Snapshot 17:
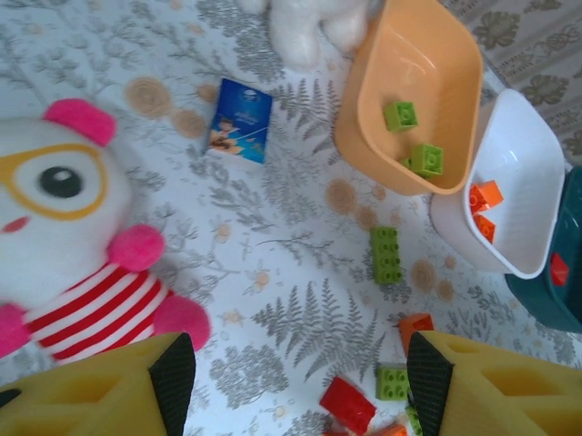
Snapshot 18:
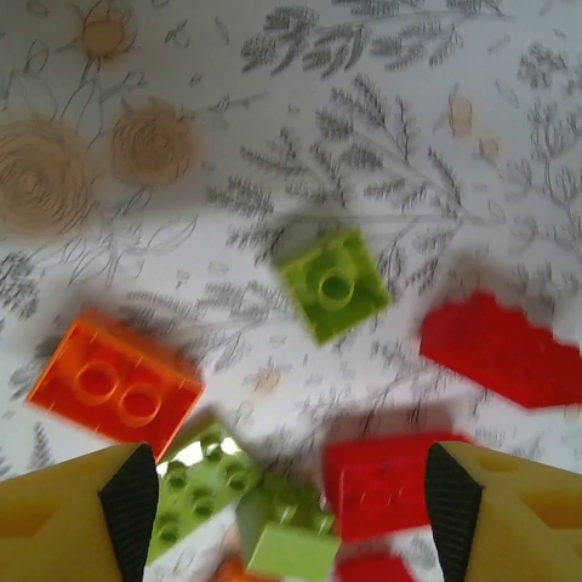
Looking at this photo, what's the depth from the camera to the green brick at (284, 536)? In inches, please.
6.5 inches.
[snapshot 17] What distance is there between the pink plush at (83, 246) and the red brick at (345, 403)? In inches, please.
10.6 inches.
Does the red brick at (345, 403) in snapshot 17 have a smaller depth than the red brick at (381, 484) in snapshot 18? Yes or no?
No.
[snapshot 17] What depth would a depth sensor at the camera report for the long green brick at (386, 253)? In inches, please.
15.7 inches.
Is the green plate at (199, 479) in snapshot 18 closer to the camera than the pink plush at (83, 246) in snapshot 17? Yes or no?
Yes.
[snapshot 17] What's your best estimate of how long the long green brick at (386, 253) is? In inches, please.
2.6 inches.
